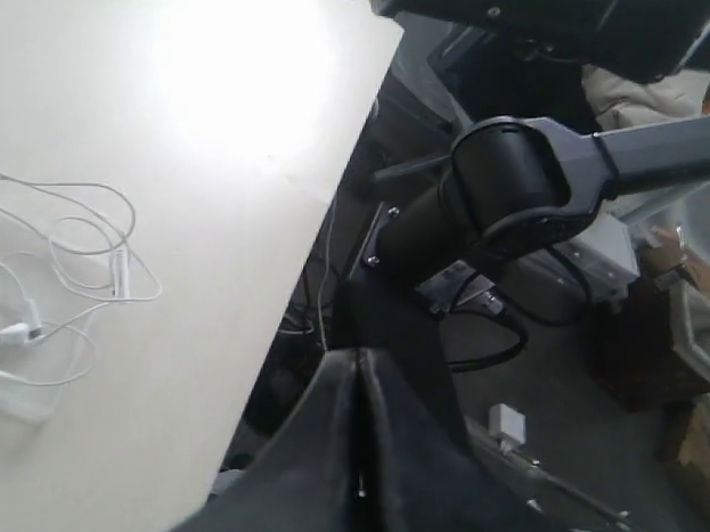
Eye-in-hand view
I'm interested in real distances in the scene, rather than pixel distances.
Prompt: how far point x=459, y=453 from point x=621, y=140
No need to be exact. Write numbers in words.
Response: forty-three centimetres

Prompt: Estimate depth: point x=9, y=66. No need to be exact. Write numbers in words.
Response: forty centimetres

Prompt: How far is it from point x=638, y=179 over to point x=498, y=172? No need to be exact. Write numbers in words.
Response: twelve centimetres

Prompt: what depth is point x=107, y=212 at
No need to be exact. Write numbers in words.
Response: forty centimetres

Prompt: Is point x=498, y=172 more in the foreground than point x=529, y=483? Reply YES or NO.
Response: YES

